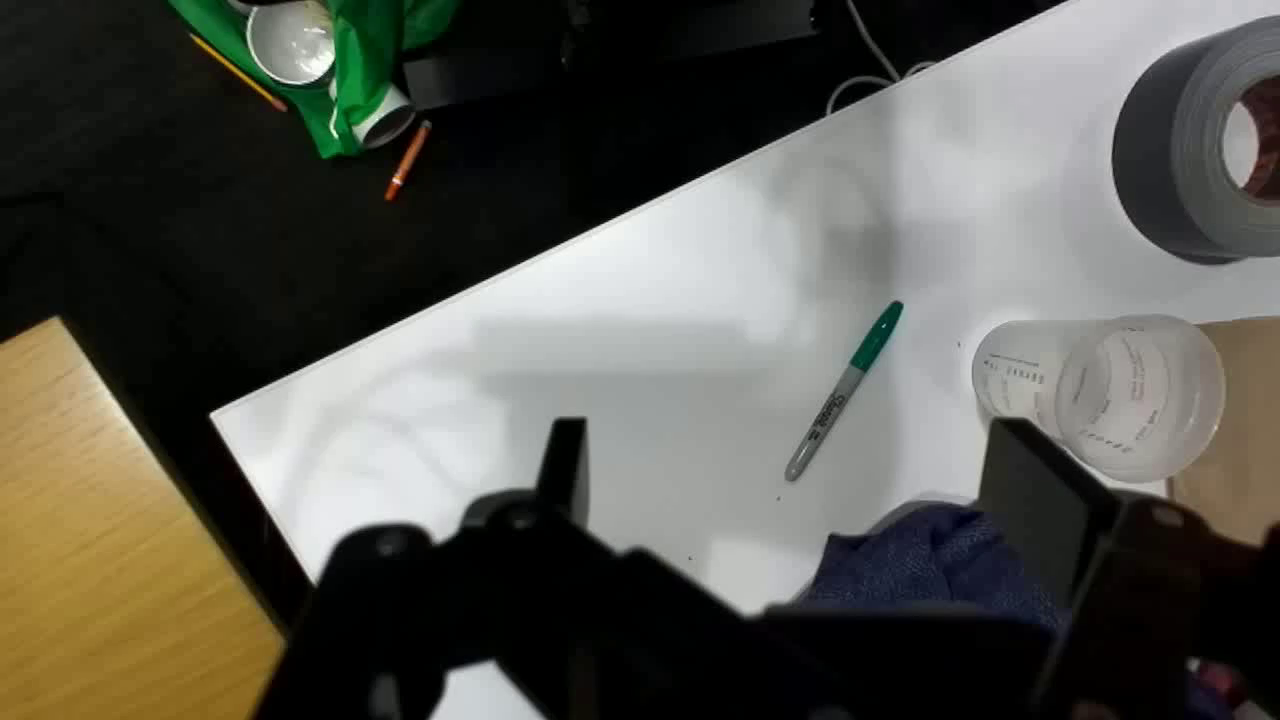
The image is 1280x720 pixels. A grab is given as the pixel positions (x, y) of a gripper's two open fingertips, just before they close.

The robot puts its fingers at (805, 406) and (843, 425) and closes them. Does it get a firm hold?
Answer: Yes

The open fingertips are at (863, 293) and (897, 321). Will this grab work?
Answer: No

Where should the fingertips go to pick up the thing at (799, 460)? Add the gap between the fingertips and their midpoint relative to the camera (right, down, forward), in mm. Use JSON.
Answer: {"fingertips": [[818, 376], [864, 402]], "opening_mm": 36, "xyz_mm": [128, 17, 477]}

